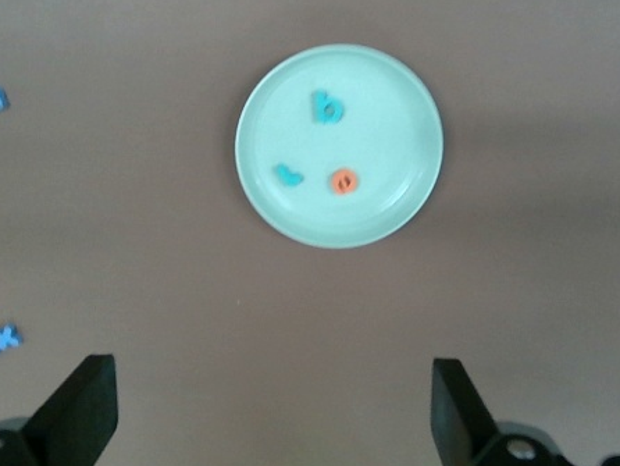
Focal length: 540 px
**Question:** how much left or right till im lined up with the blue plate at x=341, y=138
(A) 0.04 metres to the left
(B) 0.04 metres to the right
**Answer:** (B) 0.04 metres to the right

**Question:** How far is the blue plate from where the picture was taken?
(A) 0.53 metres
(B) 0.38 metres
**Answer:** (A) 0.53 metres

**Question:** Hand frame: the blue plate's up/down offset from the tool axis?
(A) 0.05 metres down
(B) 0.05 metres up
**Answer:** (B) 0.05 metres up

